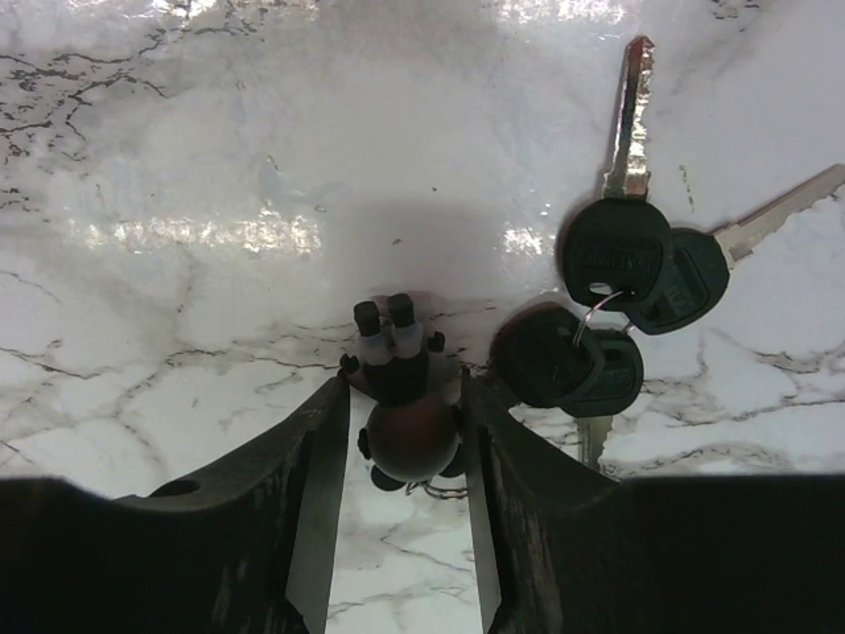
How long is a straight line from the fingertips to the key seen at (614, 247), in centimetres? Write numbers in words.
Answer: seven centimetres
